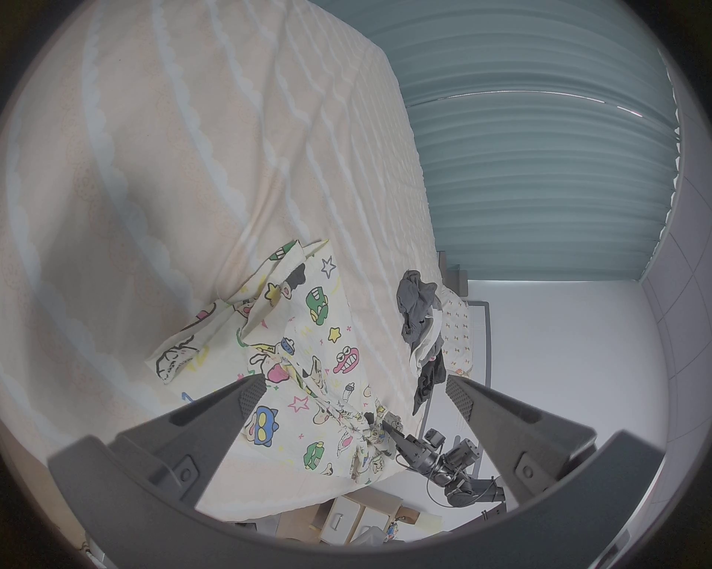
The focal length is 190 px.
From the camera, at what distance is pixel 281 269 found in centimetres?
18.6

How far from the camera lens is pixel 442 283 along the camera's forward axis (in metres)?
1.68

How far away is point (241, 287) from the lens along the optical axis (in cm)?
15.6

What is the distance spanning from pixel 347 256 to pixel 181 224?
0.767ft

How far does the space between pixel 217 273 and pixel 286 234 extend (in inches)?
3.44

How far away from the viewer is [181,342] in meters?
0.10

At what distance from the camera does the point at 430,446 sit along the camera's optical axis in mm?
321

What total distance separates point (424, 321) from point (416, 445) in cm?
41.9

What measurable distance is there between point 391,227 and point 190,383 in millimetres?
510

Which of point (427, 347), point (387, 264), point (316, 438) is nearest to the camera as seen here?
point (316, 438)

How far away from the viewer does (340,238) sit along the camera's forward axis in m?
0.29

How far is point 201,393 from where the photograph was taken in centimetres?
10.3

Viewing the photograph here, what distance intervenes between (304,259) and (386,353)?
1.199ft

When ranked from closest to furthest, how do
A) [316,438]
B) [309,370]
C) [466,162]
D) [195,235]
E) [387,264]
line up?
[195,235] < [309,370] < [316,438] < [387,264] < [466,162]

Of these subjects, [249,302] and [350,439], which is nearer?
[249,302]

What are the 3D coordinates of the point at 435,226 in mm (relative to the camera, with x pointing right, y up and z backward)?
(698, 507, -1560)

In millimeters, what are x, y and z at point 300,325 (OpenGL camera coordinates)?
(-59, -44, -199)

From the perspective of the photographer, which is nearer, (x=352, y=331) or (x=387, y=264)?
(x=352, y=331)

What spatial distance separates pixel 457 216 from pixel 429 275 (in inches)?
29.58

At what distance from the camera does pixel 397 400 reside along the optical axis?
577 millimetres

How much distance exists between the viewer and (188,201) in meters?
0.11

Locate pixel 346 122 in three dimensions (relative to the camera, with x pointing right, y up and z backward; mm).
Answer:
(-16, 308, -298)

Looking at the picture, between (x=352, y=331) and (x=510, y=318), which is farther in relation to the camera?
(x=510, y=318)
